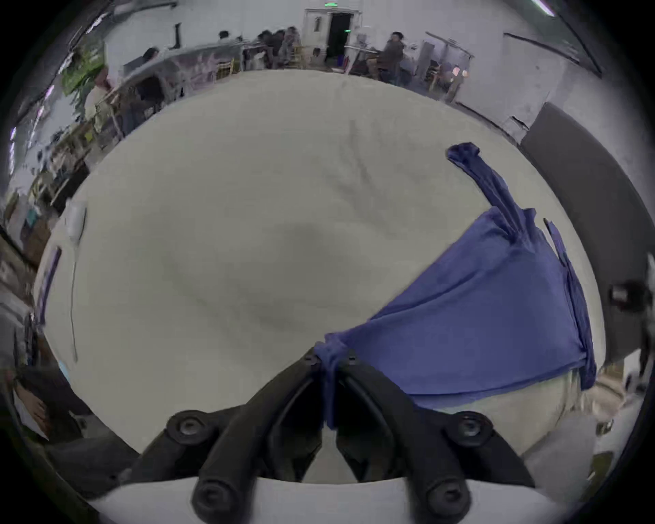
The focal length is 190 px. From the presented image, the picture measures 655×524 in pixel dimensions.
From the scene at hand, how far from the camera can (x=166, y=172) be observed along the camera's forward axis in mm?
235
